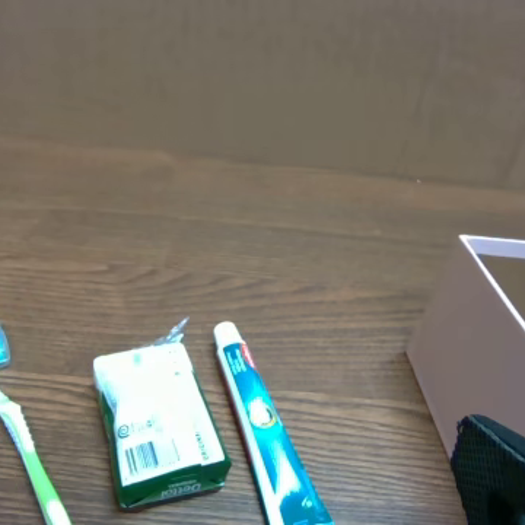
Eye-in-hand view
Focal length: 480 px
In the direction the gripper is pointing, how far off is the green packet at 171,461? 9 cm.
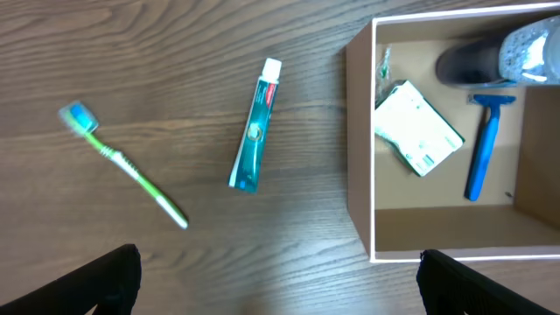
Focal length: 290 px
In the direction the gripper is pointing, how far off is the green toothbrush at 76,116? 23 cm.
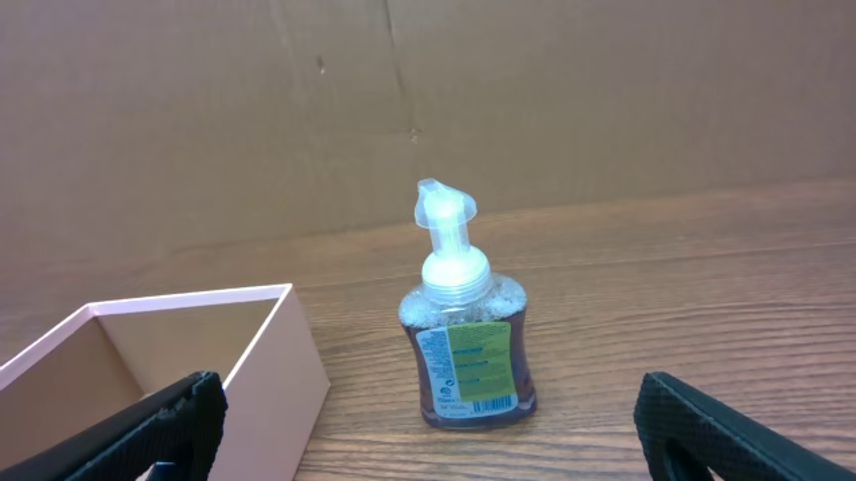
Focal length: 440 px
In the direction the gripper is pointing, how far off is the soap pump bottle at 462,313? 15 cm.
